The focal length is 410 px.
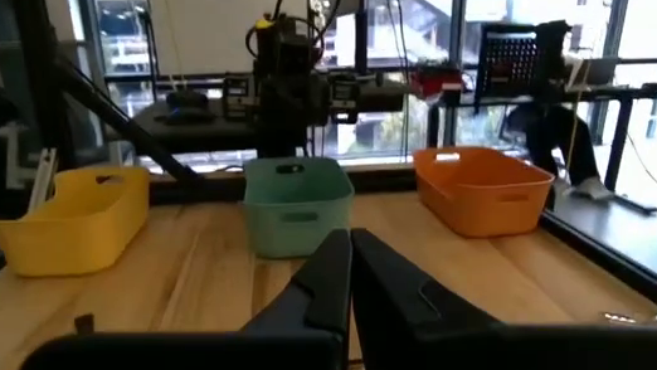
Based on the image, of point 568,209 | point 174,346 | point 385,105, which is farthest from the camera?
point 568,209

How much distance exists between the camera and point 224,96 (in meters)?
0.515

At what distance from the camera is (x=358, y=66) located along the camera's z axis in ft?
4.909

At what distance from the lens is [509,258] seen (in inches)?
20.29

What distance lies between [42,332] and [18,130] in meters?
2.026

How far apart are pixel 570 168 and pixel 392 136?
134.2cm

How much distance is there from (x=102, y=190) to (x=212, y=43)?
261.0 cm

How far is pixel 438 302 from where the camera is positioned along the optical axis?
0.066 meters

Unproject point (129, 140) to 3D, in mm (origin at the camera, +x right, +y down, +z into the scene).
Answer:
(-326, -73, 651)

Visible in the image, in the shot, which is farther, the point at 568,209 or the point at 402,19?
the point at 402,19

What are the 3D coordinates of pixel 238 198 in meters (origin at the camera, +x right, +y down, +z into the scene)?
(-0.157, 0.023, 0.708)

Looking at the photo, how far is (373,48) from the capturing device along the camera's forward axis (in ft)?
11.290

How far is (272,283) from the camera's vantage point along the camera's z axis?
1.527 ft

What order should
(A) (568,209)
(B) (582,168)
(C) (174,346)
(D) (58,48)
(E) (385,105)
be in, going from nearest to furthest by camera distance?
(C) (174,346), (D) (58,48), (E) (385,105), (A) (568,209), (B) (582,168)

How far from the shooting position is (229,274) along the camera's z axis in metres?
0.483

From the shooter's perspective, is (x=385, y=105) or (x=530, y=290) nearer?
(x=530, y=290)

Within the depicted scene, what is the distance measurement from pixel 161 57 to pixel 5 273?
9.091 feet

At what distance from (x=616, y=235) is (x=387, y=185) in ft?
7.559

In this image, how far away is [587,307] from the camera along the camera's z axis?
16.51 inches

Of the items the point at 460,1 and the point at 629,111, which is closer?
the point at 629,111

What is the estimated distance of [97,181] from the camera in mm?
625

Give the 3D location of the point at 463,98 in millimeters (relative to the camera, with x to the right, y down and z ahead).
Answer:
(786, -503, 2391)

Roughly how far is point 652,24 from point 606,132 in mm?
1559
